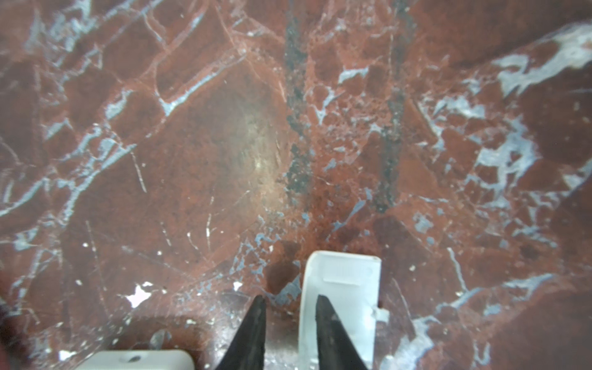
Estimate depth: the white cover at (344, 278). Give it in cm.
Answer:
About 9.8 cm
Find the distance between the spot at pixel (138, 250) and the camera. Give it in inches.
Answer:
About 4.2 in
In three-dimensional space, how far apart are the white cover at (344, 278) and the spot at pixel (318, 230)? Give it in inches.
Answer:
About 0.9 in
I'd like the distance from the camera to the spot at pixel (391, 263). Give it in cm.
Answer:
About 9.8 cm
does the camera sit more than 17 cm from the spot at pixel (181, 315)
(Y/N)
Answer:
N
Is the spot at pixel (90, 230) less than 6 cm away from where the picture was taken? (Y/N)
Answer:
N
